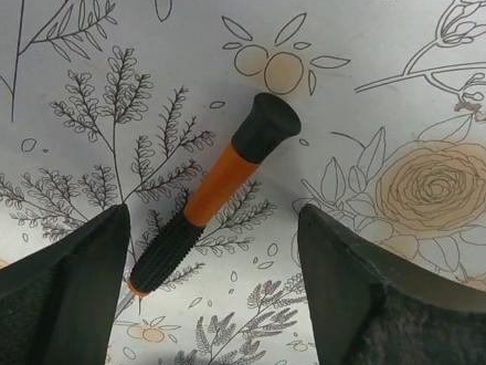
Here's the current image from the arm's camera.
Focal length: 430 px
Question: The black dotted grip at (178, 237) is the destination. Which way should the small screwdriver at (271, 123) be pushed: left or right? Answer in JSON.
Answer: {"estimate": "left"}

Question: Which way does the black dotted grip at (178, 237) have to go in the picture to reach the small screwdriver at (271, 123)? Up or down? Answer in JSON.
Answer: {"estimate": "up"}

